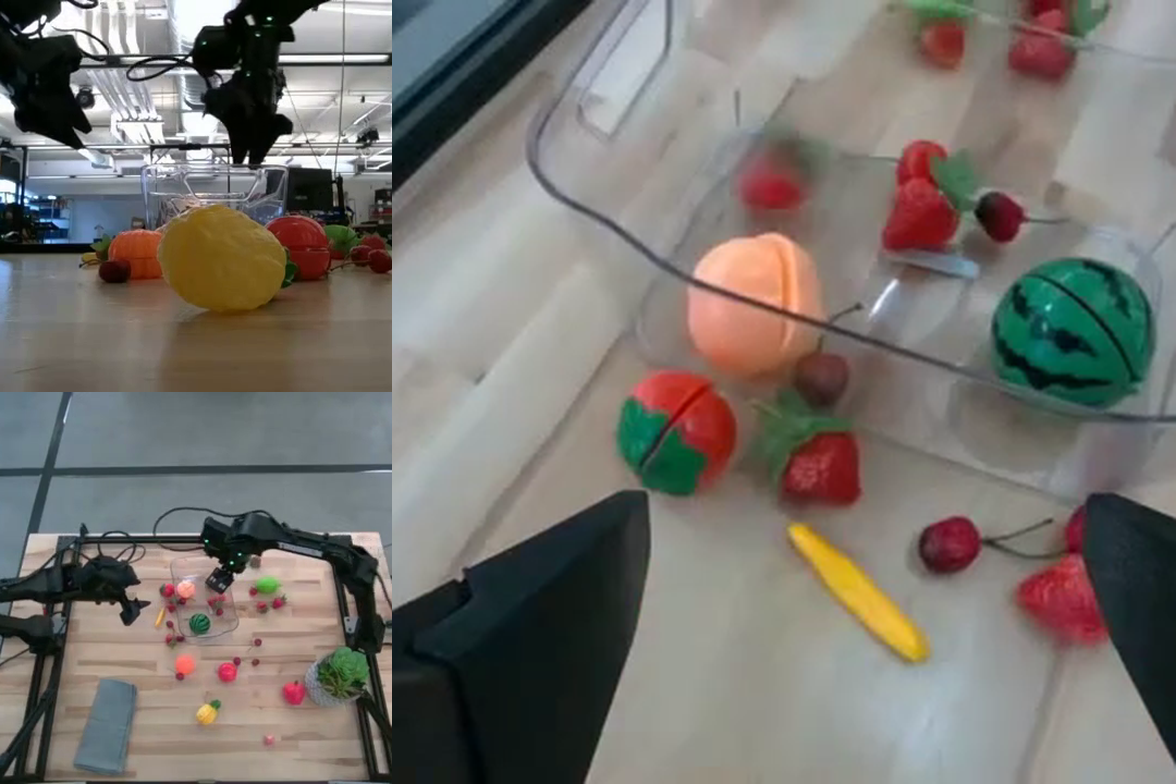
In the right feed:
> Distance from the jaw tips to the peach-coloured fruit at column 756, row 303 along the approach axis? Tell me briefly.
16 cm along the approach axis.
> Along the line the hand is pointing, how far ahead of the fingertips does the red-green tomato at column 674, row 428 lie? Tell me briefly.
The red-green tomato at column 674, row 428: 13 cm.
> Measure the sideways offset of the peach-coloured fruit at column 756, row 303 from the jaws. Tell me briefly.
Roughly 3 cm left for the peach-coloured fruit at column 756, row 303.
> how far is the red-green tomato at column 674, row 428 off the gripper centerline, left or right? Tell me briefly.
Maybe 6 cm left.
